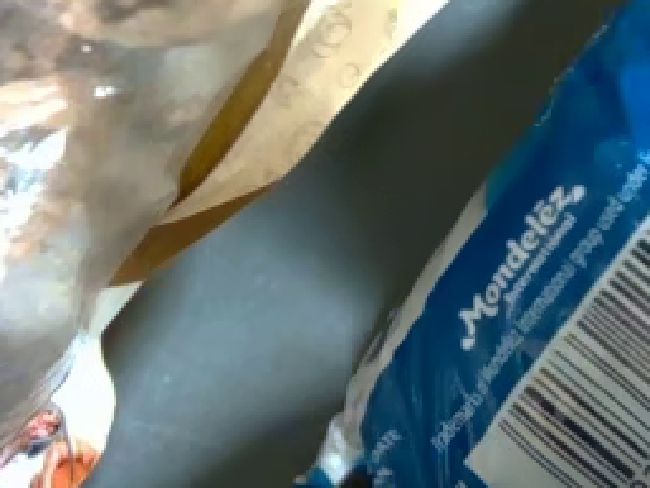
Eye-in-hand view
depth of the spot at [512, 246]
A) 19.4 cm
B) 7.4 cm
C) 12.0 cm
B) 7.4 cm
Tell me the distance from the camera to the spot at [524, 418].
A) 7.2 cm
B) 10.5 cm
A) 7.2 cm
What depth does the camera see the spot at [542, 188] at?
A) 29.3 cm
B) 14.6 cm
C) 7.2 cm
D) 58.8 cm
C) 7.2 cm
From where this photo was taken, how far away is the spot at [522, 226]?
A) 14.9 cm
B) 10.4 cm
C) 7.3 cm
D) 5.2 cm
C) 7.3 cm
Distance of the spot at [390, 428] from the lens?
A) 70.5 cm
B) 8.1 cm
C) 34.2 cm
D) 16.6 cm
B) 8.1 cm
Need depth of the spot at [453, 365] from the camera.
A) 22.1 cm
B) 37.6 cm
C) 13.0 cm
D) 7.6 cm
D) 7.6 cm
